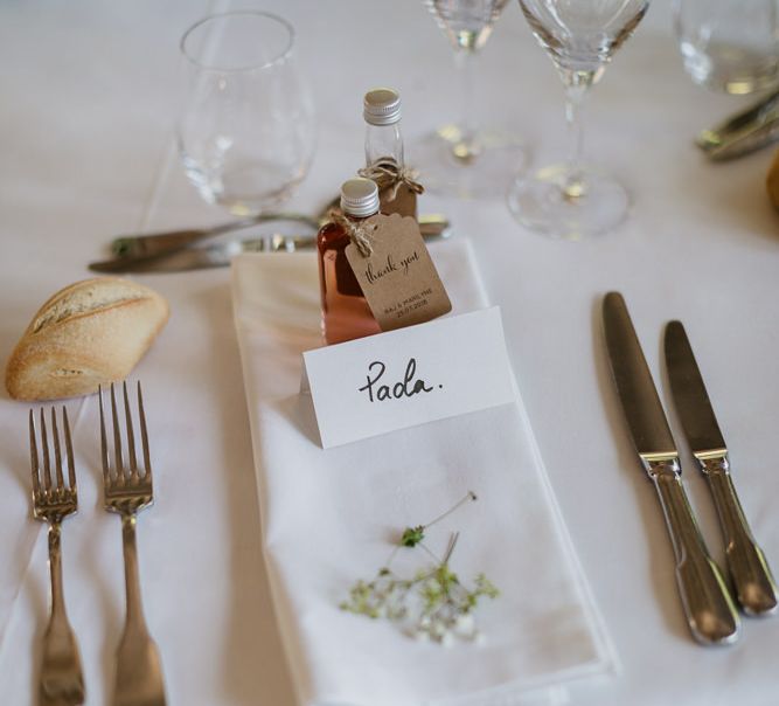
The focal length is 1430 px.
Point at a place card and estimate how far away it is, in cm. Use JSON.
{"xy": [409, 376], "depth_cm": 71.7}
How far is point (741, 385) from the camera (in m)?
0.759
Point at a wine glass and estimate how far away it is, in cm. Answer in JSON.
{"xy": [245, 111], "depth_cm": 89.0}
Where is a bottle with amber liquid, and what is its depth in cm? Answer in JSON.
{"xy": [340, 271], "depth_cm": 71.9}
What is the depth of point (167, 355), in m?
0.793
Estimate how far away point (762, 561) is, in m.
0.658
